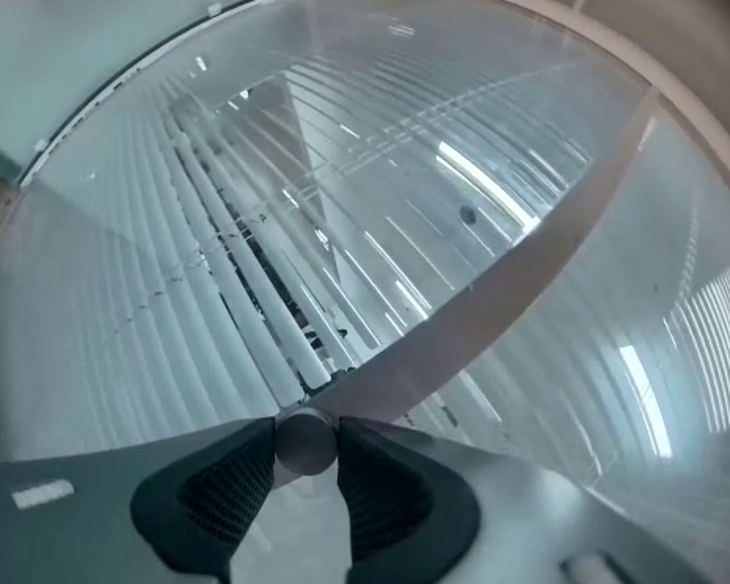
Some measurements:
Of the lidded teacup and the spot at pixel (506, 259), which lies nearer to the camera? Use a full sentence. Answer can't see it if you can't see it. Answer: can't see it
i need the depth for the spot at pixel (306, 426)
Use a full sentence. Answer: Relative to the camera, the spot at pixel (306, 426) sits at a depth of 100 mm.
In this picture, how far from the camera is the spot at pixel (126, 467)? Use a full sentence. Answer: The spot at pixel (126, 467) appears at a camera distance of 34 mm.
